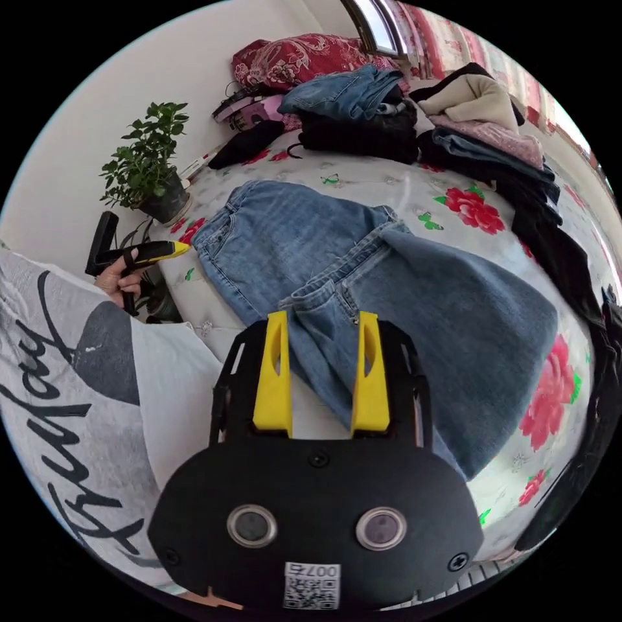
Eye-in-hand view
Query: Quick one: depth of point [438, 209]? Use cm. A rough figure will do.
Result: about 29 centimetres
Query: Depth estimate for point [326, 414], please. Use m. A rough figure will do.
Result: about 0.22 metres
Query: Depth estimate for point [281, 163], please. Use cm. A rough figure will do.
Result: about 49 centimetres
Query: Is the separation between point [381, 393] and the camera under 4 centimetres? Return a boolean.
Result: false
